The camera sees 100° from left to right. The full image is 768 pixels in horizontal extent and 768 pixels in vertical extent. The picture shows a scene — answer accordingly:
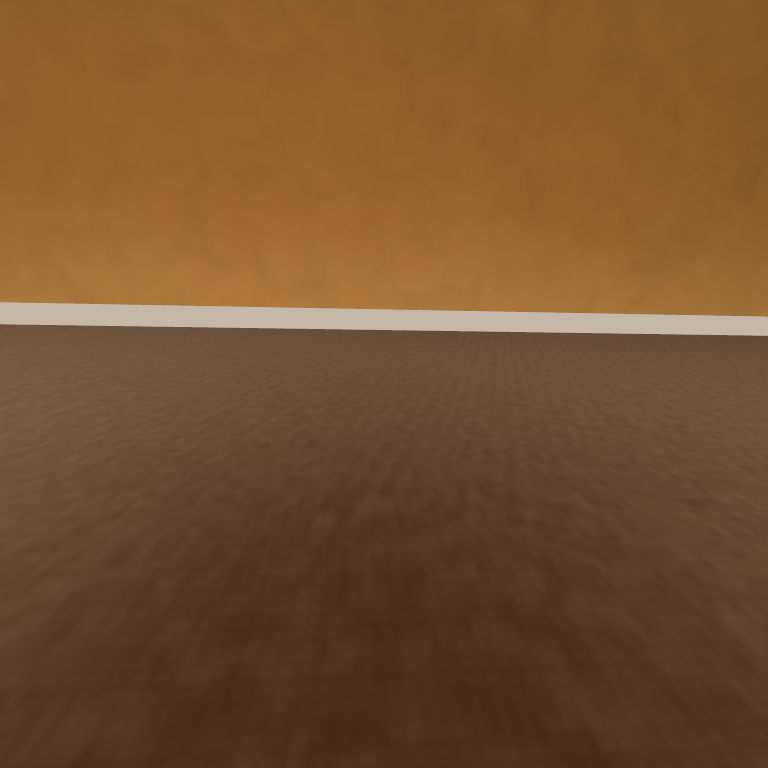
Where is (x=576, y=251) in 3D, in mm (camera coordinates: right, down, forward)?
(1741, -1198, 2870)

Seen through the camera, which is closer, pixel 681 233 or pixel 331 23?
pixel 331 23

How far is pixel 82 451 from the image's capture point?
0.63m

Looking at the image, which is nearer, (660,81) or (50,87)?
(50,87)

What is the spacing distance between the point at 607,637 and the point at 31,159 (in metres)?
4.12

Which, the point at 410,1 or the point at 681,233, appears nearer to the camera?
the point at 410,1

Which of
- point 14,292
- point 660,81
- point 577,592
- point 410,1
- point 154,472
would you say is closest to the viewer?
point 577,592

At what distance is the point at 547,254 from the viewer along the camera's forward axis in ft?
9.40

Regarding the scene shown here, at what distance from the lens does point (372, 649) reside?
318mm

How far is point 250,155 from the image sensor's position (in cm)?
249.4

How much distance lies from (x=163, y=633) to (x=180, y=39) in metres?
3.51

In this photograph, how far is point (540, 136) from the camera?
2553 mm

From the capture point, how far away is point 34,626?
0.33 meters

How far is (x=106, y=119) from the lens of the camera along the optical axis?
2370mm

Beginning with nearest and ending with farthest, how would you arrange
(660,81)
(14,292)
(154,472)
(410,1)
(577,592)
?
1. (577,592)
2. (154,472)
3. (410,1)
4. (660,81)
5. (14,292)

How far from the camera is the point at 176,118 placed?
2.39 meters

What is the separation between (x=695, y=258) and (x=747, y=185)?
648 millimetres

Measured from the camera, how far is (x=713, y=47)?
2.42 m

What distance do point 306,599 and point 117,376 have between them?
1087mm

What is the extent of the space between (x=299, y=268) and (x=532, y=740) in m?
2.98

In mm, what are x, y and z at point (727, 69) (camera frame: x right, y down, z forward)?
(2670, -2445, 2467)

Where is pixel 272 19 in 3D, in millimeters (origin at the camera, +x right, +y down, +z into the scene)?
(-783, -2561, 2229)

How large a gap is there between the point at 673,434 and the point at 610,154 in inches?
117.47
